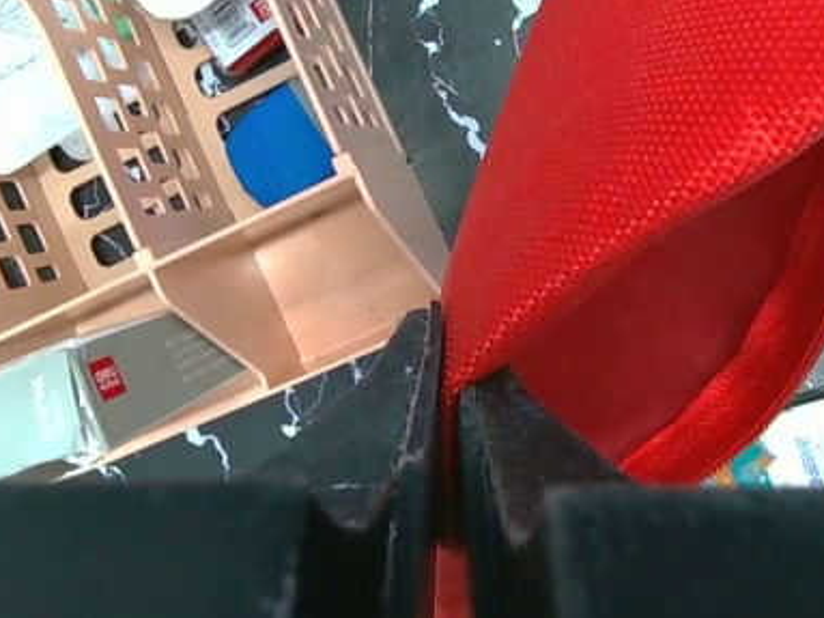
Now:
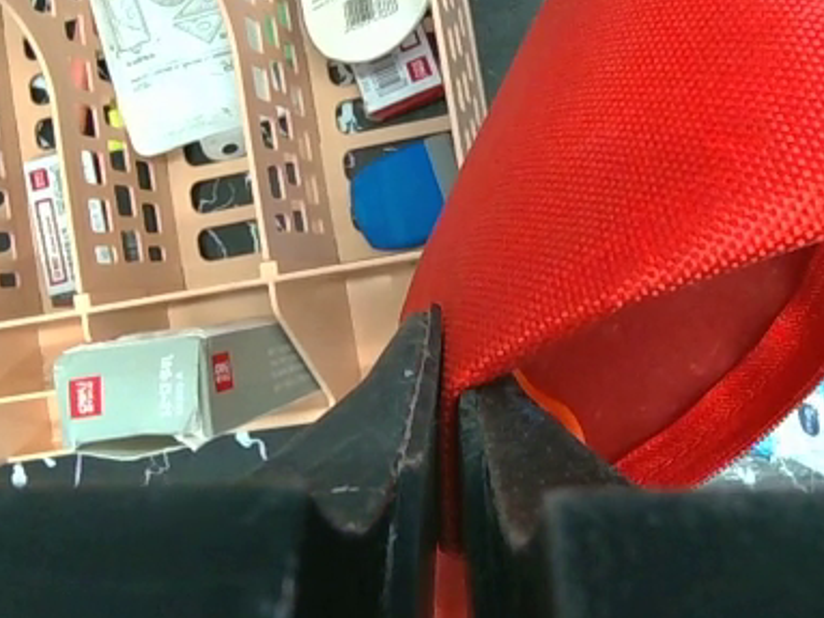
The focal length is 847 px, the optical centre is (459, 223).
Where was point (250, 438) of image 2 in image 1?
[201, 435]
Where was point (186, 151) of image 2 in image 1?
[53, 159]
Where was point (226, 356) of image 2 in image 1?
[109, 360]
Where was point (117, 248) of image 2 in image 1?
out of view
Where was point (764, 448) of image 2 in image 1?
hidden
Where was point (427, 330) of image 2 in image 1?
on the gripper
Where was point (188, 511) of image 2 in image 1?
on the gripper
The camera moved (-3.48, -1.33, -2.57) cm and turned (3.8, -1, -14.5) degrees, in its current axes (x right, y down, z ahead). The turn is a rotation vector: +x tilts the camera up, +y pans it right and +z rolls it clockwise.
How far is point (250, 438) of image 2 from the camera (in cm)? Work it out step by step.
In image 1: (201, 435)
Lens distortion: small
With the camera's turn undone = (201, 435) rotated by (-3.8, 1, 14.5) degrees = (161, 423)
Shift in x = 161 - 250 = -89 px
Pixels from centre = 161 - 459 = -298 px
Depth = (focal length * move right - pixels from centre * move ahead) / shift = (847 * (-3.48) - (-298) * (-2.57)) / (-89) = (-2947.56 - 765.86) / (-89) = -3713.42 / (-89) = 41.7 cm
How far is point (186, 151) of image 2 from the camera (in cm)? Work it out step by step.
In image 1: (53, 159)
Lens distortion: small
With the camera's turn undone = (53, 159) rotated by (-3.8, 1, 14.5) degrees = (95, 119)
Shift in x = 95 - 186 = -91 px
Pixels from centre = 95 - 459 = -364 px
Depth = (focal length * move right - pixels from centre * move ahead) / shift = (847 * (-3.48) - (-364) * (-2.57)) / (-91) = (-2947.56 - 935.48) / (-91) = -3883.04 / (-91) = 42.7 cm
